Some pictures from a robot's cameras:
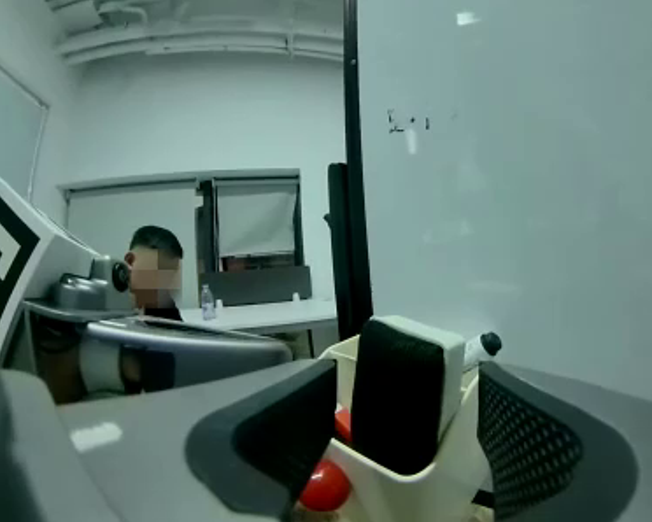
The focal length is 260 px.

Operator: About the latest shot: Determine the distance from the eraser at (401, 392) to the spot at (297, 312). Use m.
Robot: 1.6 m
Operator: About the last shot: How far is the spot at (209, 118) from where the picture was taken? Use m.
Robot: 2.0 m
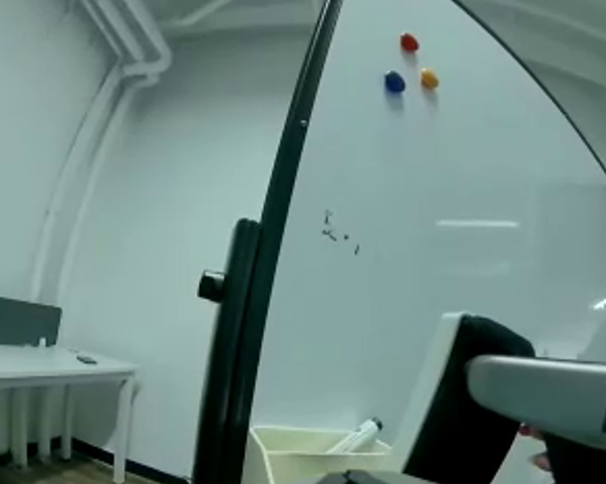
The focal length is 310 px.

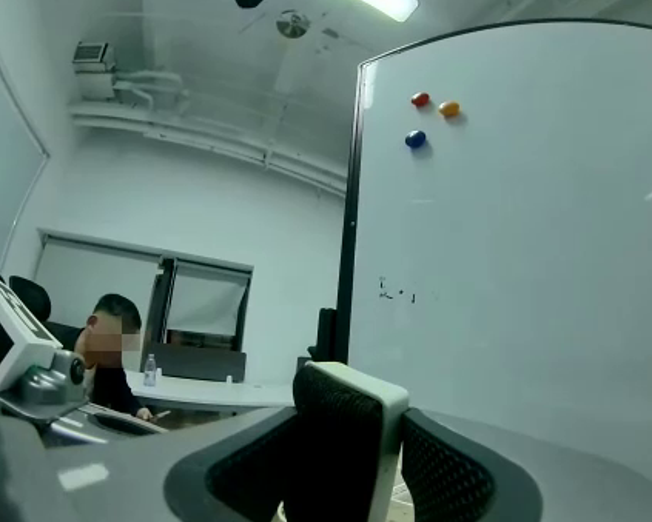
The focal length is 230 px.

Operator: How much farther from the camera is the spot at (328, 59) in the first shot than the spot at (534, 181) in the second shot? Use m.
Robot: 1.5 m
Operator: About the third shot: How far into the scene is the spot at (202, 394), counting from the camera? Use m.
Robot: 1.2 m
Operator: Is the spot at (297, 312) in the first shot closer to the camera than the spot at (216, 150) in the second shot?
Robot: yes
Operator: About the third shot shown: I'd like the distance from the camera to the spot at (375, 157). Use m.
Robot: 0.3 m
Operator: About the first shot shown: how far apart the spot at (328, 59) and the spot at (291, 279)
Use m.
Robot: 1.9 m
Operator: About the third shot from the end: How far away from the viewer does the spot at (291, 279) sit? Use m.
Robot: 2.1 m
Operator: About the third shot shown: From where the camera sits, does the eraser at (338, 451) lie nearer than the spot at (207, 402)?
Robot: yes
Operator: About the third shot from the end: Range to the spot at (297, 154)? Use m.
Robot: 2.1 m
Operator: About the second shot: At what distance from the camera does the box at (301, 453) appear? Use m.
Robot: 0.2 m
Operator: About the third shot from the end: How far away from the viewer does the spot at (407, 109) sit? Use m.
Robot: 0.2 m
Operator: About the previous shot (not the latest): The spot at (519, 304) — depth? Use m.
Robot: 0.4 m
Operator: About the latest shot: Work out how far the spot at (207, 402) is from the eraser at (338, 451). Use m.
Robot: 1.5 m
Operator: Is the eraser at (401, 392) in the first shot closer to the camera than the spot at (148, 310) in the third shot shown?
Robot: yes
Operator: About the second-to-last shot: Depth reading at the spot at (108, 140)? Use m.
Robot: 2.1 m
